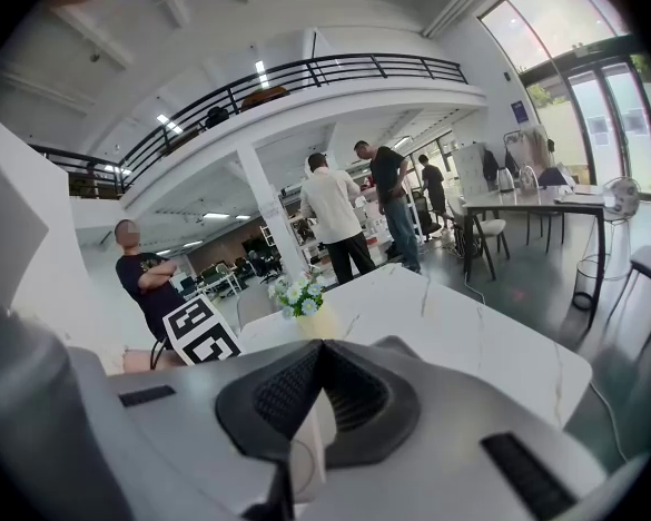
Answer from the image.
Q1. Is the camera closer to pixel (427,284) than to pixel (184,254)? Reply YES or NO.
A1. YES

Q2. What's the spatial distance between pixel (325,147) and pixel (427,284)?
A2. 12.8 feet or so.

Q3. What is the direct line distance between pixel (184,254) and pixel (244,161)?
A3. Looks like 15.8 feet.

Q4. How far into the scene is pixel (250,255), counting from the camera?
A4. Roughly 15.9 feet from the viewpoint.

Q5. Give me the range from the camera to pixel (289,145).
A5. Approximately 9.5 feet.

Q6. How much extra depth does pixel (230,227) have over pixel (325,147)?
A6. Pixel (230,227) is farther by 5.1 feet.

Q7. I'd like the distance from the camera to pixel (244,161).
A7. Looks like 6.4 feet.

